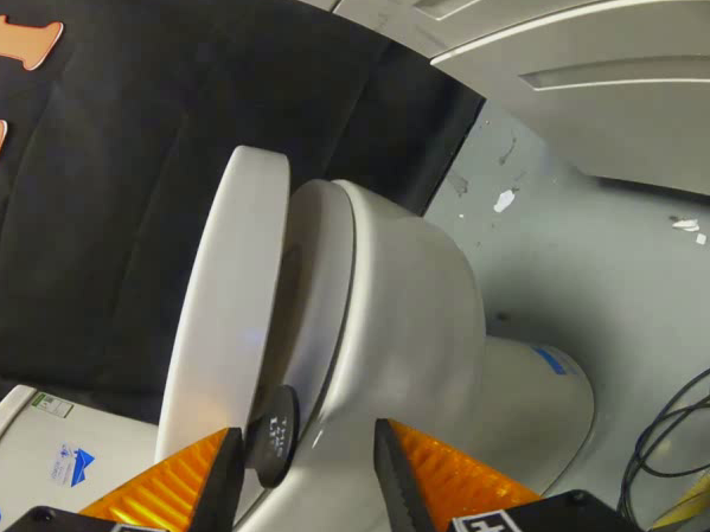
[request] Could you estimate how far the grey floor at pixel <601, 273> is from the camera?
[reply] 48.2 cm.
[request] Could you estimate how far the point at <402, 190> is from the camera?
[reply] 100.7 cm.
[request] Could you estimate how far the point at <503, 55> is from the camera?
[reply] 28.1 cm.
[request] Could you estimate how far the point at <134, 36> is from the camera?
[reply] 68.6 cm.
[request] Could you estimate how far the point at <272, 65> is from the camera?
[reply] 81.3 cm.
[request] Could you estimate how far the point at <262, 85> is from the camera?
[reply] 82.9 cm.
